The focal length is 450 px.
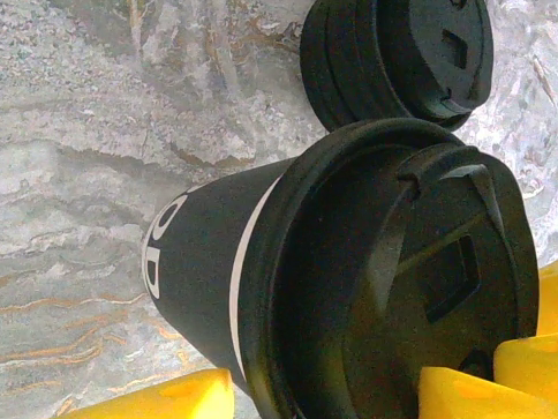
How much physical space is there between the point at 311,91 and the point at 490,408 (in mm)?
183

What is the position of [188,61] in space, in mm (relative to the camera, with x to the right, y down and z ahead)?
(-38, -62, 195)

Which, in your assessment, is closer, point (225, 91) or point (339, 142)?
point (339, 142)

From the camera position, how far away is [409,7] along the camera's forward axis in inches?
7.20

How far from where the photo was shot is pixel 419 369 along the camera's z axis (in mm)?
93

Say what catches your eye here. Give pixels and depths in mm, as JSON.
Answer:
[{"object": "black plastic lid", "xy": [438, 283], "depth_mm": 97}]

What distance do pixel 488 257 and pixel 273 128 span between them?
136 mm

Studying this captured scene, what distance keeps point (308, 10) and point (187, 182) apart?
109 millimetres

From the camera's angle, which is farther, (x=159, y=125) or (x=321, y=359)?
(x=159, y=125)

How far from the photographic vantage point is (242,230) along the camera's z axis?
107 mm

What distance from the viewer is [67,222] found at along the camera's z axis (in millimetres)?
170

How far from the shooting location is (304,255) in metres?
0.089

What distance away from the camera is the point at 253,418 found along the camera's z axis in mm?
216

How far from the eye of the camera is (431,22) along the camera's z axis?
0.192 m

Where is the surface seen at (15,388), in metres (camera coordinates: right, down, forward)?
(-0.091, 0.062, 0.161)

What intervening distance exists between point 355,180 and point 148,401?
56mm

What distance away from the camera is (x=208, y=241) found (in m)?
0.122

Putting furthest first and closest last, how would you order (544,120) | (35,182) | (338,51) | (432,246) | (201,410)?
1. (544,120)
2. (338,51)
3. (35,182)
4. (432,246)
5. (201,410)
